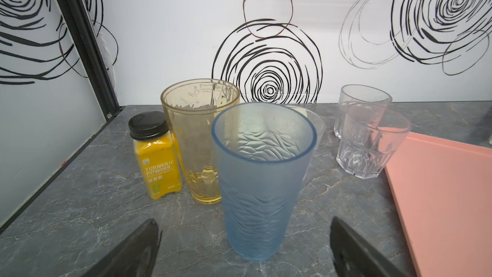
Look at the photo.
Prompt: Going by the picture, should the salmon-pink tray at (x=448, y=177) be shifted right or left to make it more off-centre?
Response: right

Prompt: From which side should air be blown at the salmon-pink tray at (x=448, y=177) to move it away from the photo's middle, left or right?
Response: left

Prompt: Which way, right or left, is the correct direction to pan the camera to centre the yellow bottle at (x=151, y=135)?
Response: left

